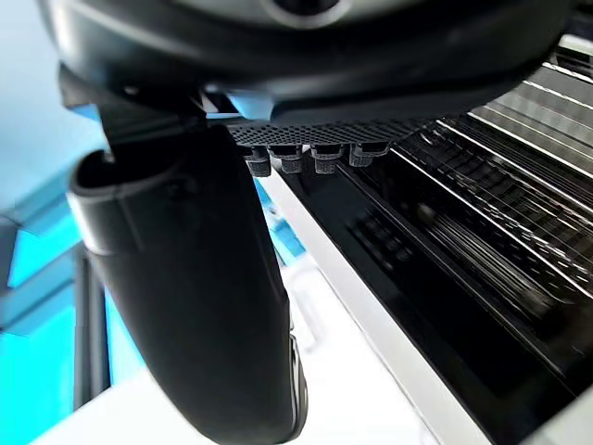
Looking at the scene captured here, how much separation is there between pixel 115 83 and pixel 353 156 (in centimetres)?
10.1

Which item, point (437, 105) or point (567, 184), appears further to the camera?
point (567, 184)

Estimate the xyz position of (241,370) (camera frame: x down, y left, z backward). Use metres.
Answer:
(0.033, 0.014, -0.065)

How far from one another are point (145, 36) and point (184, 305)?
0.151 feet

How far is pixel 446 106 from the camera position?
5.3 centimetres

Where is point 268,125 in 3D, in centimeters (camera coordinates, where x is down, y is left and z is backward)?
(-2.7, 0.9, -7.4)

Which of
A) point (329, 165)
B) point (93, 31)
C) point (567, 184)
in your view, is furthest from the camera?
point (567, 184)

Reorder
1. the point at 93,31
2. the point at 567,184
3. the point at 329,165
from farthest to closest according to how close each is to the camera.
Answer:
the point at 567,184
the point at 329,165
the point at 93,31

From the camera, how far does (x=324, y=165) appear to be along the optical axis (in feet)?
0.458

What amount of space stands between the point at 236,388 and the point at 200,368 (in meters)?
0.011

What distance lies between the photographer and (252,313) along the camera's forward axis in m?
0.062

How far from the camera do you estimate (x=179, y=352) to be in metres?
0.060

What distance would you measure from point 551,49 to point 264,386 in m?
0.091

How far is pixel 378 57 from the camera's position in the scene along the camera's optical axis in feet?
0.139

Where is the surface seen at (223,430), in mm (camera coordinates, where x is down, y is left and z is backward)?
(53, 20, -73)

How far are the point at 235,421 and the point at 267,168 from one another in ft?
0.324

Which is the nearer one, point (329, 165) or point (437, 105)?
point (437, 105)

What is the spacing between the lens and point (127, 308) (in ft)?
0.181

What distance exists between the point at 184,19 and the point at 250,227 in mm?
36

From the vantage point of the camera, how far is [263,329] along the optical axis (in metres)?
0.065

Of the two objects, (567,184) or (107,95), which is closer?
(107,95)

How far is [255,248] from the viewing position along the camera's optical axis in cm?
6.2

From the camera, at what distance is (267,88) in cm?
4.7
